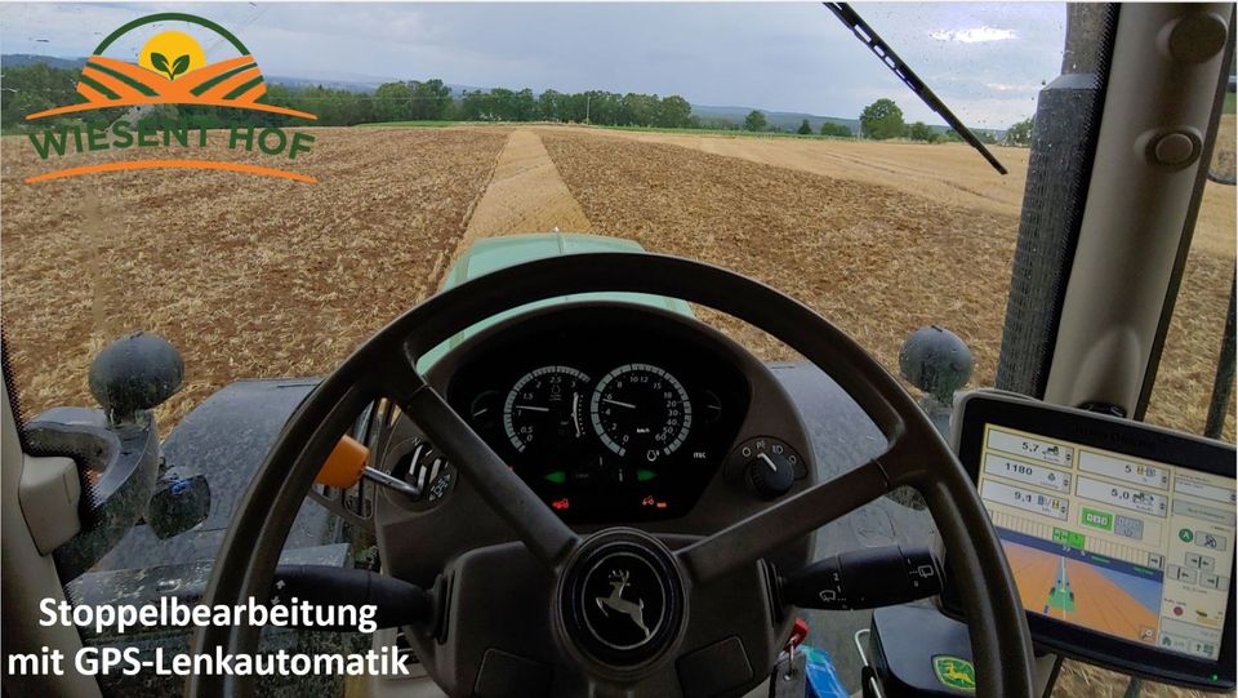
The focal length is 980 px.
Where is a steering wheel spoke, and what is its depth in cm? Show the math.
Position in the image: (481, 467)
Opposite edges: (391, 367), (566, 558)
Size in pixels = √((566 − 391)² + (558 − 367)²) = 259 px
Actual size ≈ 13.8 cm
Depth = focal length × actual size ÷ size in pixels = 980 × 13.8 ÷ 259 = 52.2 cm
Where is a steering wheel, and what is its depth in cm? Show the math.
Position in the image: (609, 543)
Opposite edges: (274, 453), (976, 498)
Size in pixels = √((976 − 274)² + (498 − 453)²) = 703 px
Actual size ≈ 37.0 cm
Depth = focal length × actual size ÷ size in pixels = 980 × 37.0 ÷ 703 = 51.6 cm
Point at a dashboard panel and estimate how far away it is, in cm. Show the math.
Position in the image: (604, 409)
Opposite edges: (449, 383), (738, 432)
Size in pixels = √((738 − 449)² + (432 − 383)²) = 293 px
Actual size ≈ 19.2 cm
Depth = focal length × actual size ÷ size in pixels = 980 × 19.2 ÷ 293 = 64.2 cm
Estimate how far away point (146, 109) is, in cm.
64.1
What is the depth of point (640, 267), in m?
0.547
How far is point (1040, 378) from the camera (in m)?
0.863
